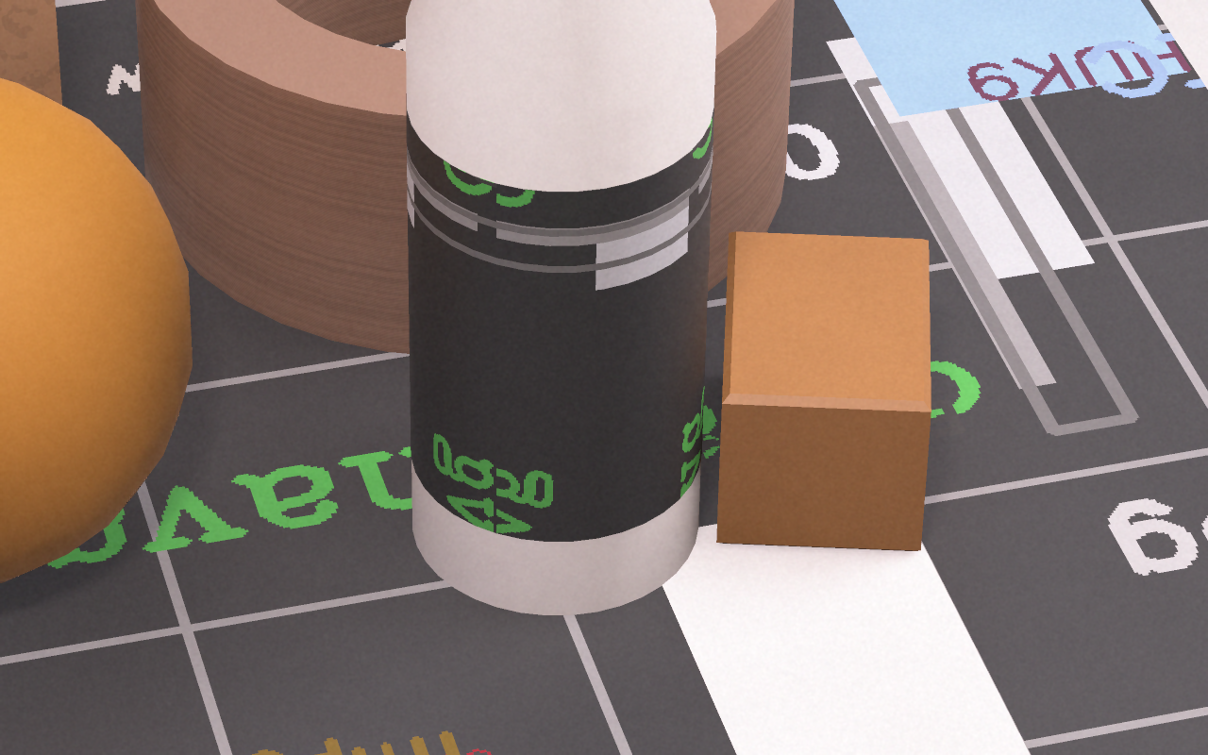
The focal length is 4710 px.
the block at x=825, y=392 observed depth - 28.3 inches.
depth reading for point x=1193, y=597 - 28.7 inches.
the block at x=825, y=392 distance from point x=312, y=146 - 3.8 inches.
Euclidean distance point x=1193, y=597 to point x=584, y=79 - 5.4 inches.
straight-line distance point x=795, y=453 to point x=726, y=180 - 2.8 inches.
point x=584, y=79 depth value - 26.1 inches.
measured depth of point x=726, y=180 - 30.6 inches.
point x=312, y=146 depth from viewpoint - 29.7 inches.
